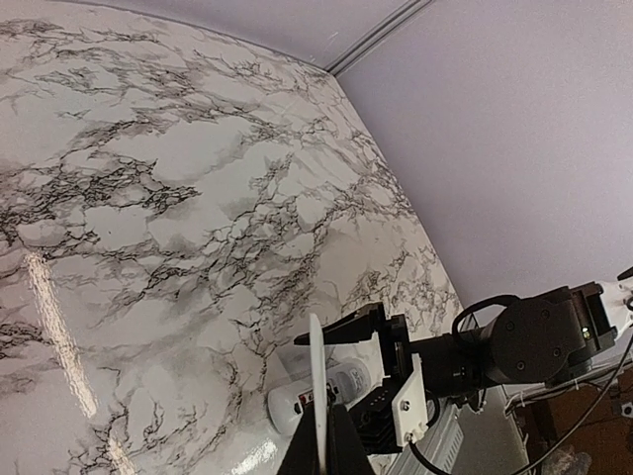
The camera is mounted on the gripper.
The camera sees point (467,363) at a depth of 25.0 cm.
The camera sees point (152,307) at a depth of 23.8 cm.
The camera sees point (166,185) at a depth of 29.7 cm.
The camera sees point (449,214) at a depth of 76.0 cm.
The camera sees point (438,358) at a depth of 25.6 cm.
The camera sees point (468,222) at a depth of 73.9 cm.
